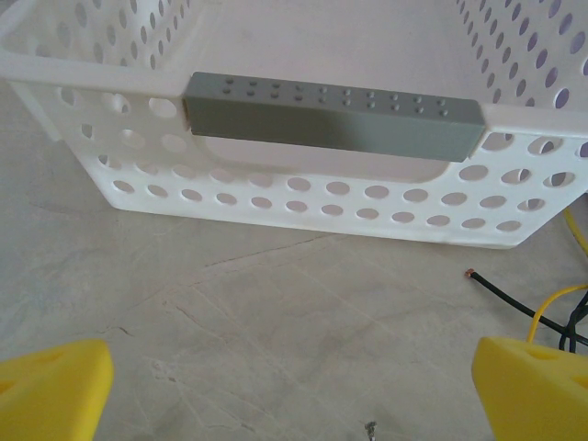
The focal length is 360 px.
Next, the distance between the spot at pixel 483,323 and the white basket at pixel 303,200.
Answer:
~9.0 centimeters.
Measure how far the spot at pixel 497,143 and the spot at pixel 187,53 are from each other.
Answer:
~20.4 centimeters.
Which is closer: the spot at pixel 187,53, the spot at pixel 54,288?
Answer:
The spot at pixel 54,288.
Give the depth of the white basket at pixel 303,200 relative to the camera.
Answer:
~14.3 centimeters.
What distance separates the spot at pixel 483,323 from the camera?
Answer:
~14.7 centimeters.
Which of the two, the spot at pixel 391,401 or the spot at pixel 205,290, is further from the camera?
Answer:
The spot at pixel 205,290.
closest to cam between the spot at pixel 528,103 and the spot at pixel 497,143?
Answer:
The spot at pixel 497,143.
